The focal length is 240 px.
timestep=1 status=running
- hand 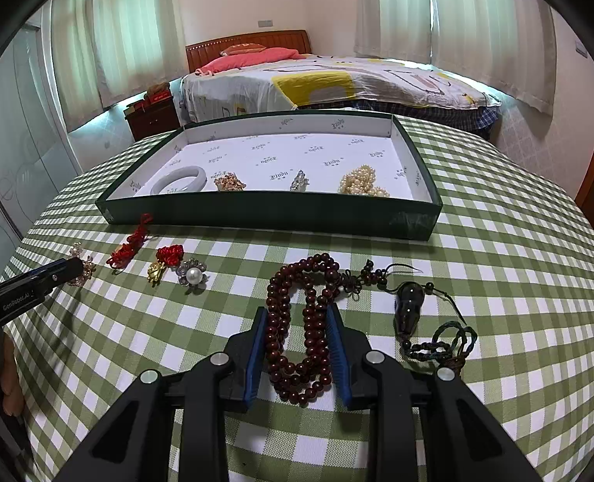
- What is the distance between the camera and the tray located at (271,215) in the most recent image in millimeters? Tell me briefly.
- Roughly 172 mm.
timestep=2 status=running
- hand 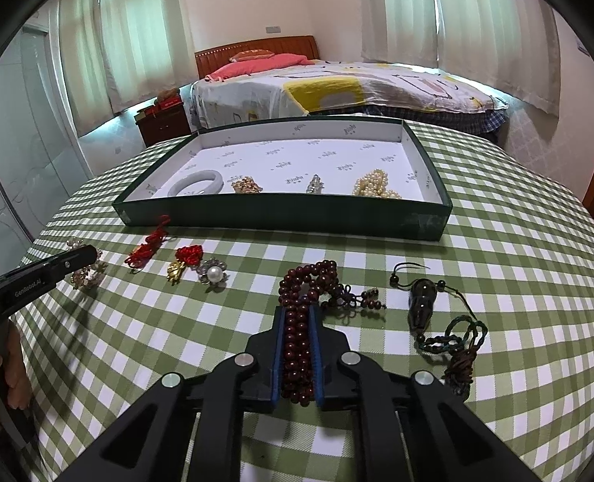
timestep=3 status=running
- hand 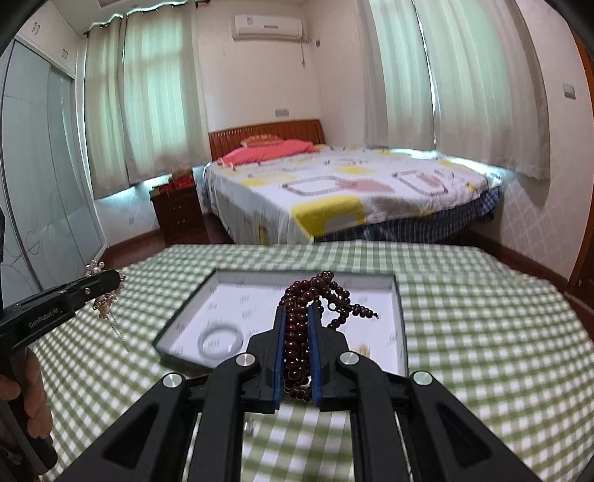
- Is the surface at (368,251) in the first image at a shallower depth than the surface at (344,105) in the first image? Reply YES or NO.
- YES
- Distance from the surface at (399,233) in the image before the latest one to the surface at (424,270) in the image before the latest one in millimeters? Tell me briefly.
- Approximately 34 mm.
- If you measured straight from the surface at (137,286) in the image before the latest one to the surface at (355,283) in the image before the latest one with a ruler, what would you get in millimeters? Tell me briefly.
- Best guess: 172 mm.
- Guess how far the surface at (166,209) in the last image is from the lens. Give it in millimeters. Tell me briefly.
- The depth is 1997 mm.
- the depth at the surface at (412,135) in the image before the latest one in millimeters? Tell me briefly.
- Approximately 244 mm.
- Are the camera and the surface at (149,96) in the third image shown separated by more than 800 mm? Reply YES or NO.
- YES
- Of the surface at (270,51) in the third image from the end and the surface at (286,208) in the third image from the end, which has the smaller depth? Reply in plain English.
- The surface at (286,208) in the third image from the end, by the look of it.
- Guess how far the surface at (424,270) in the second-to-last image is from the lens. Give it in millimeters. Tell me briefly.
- 148 mm or so.
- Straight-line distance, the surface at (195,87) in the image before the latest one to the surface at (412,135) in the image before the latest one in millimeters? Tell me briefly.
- Around 2203 mm.
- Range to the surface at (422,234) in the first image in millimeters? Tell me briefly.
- Looks like 157 mm.
